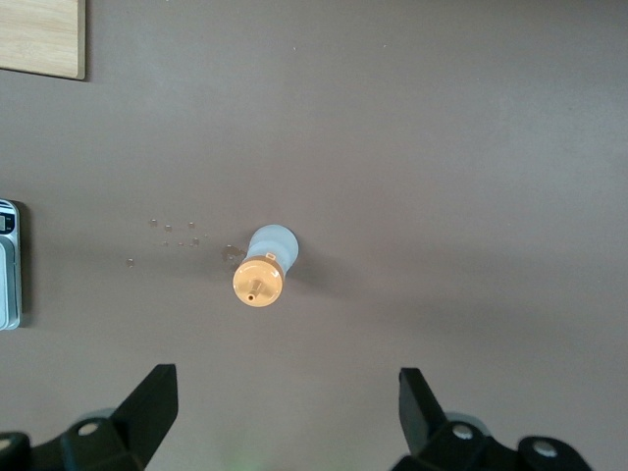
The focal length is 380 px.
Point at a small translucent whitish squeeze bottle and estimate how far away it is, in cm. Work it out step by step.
Location: (273, 247)
Endpoints: (246, 256), (285, 275)
Span in pixels = √((285 - 246)² + (275 - 256)²) = 43 px
True span ≈ 5.0 cm
Distance from the camera = focal length · true span / span in pixels = 380 · 5.0 / 43 = 44.2 cm
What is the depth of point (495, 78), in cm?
49.9
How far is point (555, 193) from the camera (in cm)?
53.0
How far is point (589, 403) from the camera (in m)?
0.60
